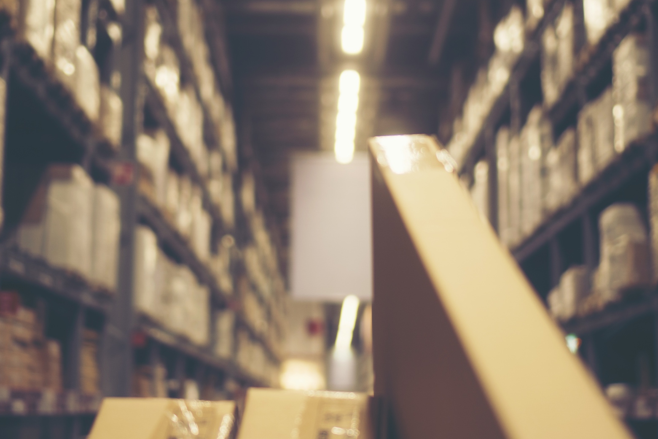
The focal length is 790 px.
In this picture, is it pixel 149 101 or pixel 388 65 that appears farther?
pixel 388 65

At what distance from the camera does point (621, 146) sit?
4267 millimetres

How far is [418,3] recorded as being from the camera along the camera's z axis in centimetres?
915

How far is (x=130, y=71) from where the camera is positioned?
16.9ft

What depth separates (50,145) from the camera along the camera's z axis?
4174mm

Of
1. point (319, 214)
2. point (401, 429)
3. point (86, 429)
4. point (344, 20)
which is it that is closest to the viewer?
point (401, 429)

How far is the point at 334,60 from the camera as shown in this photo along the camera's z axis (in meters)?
10.2

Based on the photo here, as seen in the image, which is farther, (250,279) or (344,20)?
(250,279)

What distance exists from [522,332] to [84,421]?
4.22 m

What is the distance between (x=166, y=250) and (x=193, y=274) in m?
0.59

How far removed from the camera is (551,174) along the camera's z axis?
5.66 m

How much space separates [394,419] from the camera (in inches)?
60.7

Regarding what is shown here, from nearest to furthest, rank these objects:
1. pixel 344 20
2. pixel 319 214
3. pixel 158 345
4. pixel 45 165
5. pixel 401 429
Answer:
pixel 401 429 < pixel 45 165 < pixel 158 345 < pixel 344 20 < pixel 319 214

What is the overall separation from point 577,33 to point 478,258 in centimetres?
453

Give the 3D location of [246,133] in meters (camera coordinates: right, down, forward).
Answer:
(-1.25, -1.30, 12.00)

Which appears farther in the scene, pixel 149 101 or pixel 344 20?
pixel 344 20

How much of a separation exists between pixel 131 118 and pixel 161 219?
99 cm

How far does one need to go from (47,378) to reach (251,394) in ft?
8.31

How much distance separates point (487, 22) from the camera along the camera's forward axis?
8624 millimetres

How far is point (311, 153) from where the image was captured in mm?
13869

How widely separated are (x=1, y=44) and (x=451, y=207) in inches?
93.5

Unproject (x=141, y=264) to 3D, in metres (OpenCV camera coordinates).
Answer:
(-1.20, 0.29, 5.05)

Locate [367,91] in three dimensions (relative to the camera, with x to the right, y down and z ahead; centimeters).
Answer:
(55, -181, 1127)
